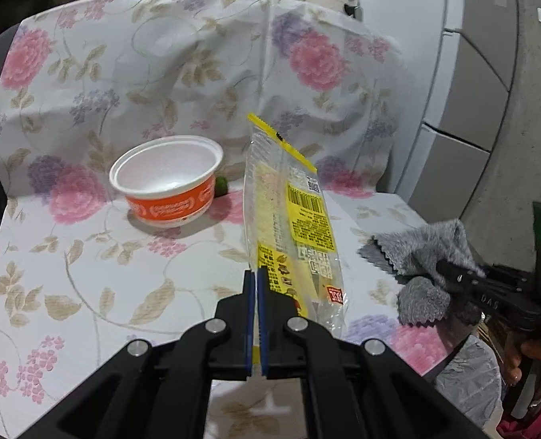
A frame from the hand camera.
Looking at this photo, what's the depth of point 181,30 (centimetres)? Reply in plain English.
The depth of point 181,30 is 25.5 cm.
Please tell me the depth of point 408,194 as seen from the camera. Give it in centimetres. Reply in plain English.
Looking through the camera, point 408,194 is about 58.4 cm away.
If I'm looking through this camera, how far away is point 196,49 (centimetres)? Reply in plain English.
The distance from the camera to point 196,49 is 27.6 cm.
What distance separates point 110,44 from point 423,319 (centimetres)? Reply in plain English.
Going straight from point 110,44 to point 423,319 covers 52.6 cm.
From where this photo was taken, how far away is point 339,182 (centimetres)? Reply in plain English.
The range from the camera to point 339,182 is 48.7 cm.
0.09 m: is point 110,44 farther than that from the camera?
Yes.
